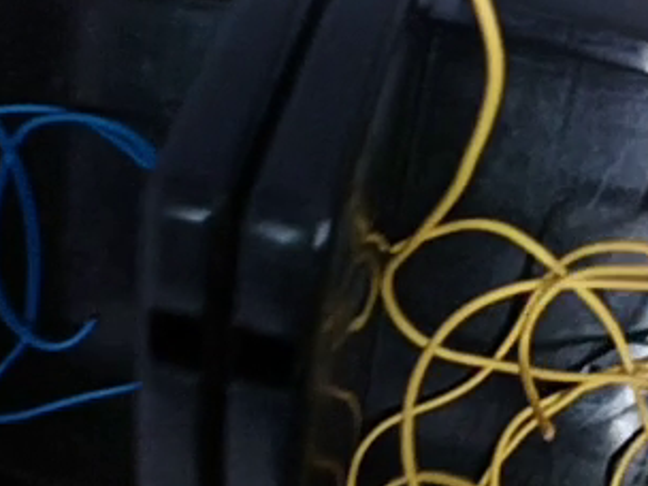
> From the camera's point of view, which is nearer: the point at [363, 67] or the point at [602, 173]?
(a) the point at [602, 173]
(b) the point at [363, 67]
b
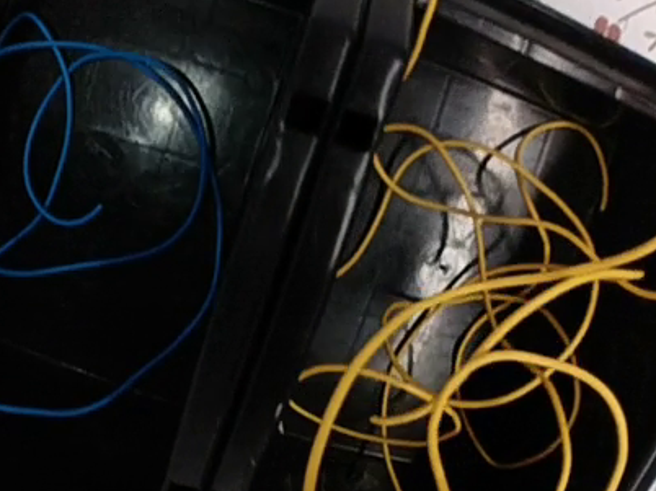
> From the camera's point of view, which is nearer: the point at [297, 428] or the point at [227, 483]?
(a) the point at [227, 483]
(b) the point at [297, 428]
a
